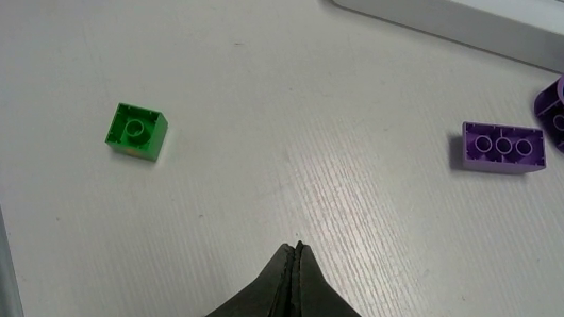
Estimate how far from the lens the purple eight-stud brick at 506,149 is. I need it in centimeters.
~32 centimeters.
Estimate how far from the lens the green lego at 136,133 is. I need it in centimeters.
~31 centimeters.
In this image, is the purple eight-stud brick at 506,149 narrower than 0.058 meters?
Yes.
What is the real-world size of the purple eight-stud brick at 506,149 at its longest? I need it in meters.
~0.06 meters.
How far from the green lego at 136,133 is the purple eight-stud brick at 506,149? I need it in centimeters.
~28 centimeters.
